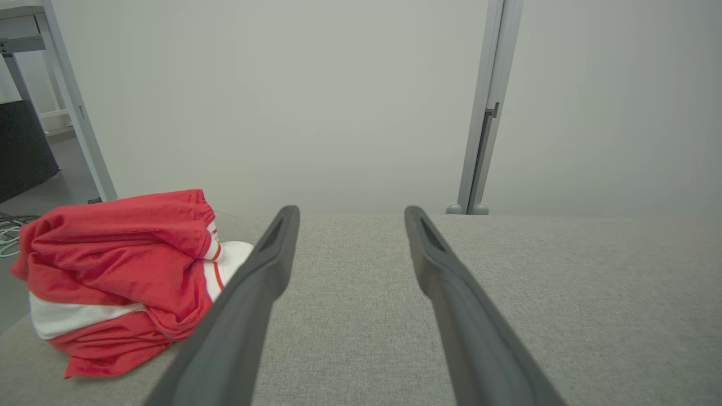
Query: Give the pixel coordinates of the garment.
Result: (118, 270)
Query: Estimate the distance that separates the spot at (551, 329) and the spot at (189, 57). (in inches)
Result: 31.7in.
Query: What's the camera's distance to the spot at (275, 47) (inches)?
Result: 23.8in.
